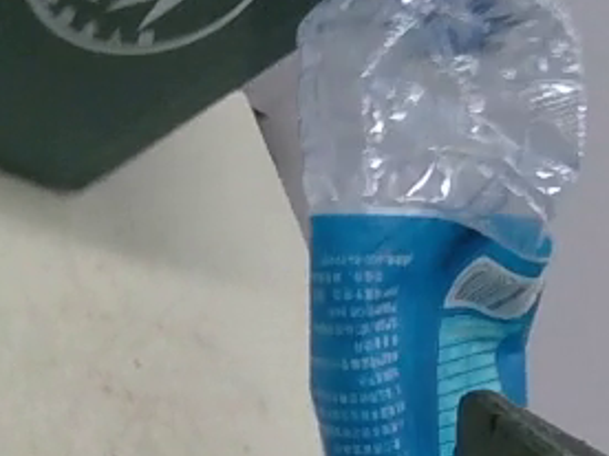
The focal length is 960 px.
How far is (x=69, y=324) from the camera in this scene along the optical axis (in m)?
0.577

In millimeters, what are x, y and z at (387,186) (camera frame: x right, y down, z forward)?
(16, -8, 196)

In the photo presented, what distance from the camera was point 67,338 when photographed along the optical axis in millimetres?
567

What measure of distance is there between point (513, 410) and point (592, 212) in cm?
76.6

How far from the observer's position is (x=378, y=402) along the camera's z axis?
190mm

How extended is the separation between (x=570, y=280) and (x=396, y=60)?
0.695 m

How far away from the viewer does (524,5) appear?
0.704 ft

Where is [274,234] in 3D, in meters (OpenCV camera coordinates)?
(-0.029, 0.007, 0.879)

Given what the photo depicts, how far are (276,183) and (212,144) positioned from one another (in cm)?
8.9

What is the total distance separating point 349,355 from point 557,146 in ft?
0.220

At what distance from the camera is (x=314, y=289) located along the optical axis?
0.640ft

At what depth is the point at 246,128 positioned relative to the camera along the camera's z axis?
3.136 ft

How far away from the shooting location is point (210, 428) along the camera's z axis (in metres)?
0.633

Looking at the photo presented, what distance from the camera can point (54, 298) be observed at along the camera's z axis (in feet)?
1.897

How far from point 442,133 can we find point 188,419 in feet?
1.486

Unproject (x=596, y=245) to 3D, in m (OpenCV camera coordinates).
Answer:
(0.249, 0.017, 0.855)

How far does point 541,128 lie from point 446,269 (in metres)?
0.038

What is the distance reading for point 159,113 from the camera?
1.930ft
